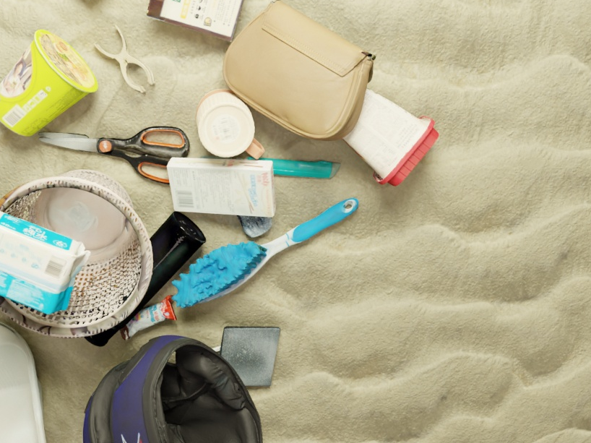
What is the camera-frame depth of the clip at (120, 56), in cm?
96.0
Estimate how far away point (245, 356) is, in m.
1.095
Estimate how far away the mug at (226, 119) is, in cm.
95.7
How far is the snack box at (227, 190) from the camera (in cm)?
98.6
